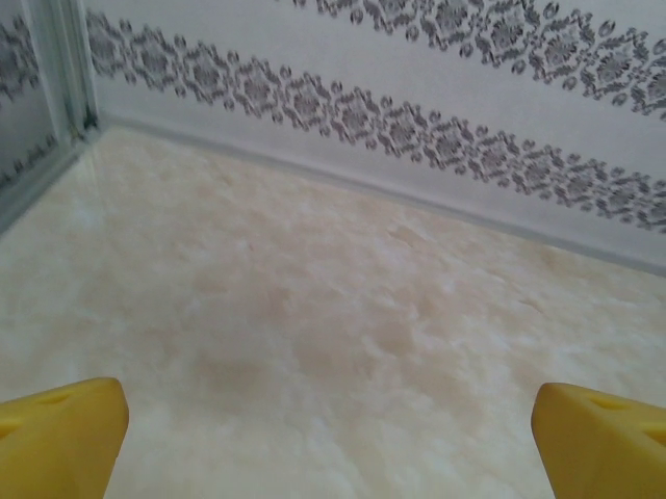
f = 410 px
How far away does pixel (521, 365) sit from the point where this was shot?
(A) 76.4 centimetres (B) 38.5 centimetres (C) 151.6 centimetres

(B)

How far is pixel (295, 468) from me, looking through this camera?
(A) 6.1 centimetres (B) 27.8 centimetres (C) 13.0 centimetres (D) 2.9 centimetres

(B)

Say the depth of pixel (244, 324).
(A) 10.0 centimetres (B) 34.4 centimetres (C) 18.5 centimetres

(B)

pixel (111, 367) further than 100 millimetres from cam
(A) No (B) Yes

(B)

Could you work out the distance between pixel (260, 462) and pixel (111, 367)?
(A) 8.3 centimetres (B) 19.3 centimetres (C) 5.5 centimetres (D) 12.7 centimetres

(D)

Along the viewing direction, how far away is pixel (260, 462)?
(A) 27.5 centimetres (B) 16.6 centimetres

(A)

